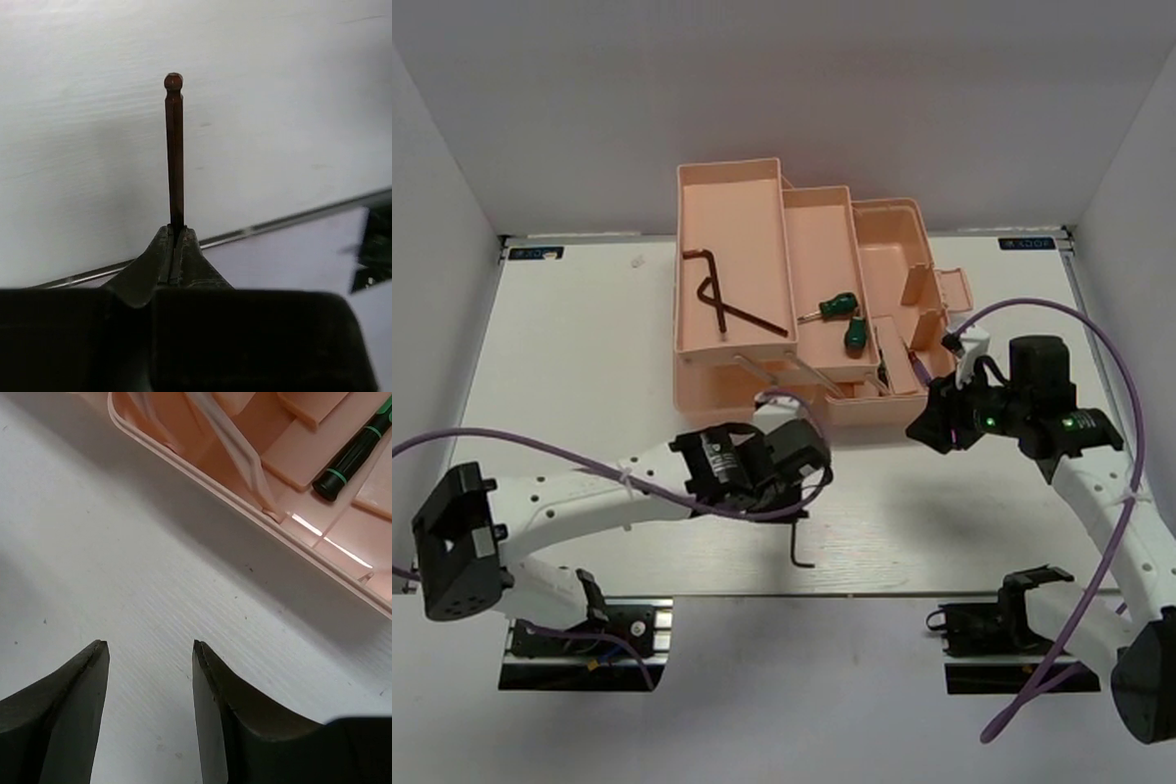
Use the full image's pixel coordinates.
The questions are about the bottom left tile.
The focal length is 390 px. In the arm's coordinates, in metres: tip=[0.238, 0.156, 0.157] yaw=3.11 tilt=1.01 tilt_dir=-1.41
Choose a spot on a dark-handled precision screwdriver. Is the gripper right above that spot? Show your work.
Dark-handled precision screwdriver: pixel (366, 435)
Going straight down, the gripper lands at: (213, 648)
Error right in the picture ≈ 0.107 m
Error up in the picture ≈ 0.141 m
Picture right, in the arm's axes = (cos(yaw), sin(yaw)) = (cos(3.11), sin(3.11)) = (-1.000, 0.032)
Picture up, in the arm's axes = (-sin(yaw), cos(yaw)) = (-0.032, -1.000)
Move = error right × picture right + error up × picture up = 0.107 × (-1.000, 0.032) + 0.141 × (-0.032, -1.000) = (-0.112, -0.138) m
Target = tip + move = (0.238, 0.156) + (-0.112, -0.138) = (0.126, 0.018) m
Length of the move = √((-0.112)² + (-0.138)²) = 0.178 m
Lined up (within 0.02 m)? 0.178 ≥ 0.02, so no
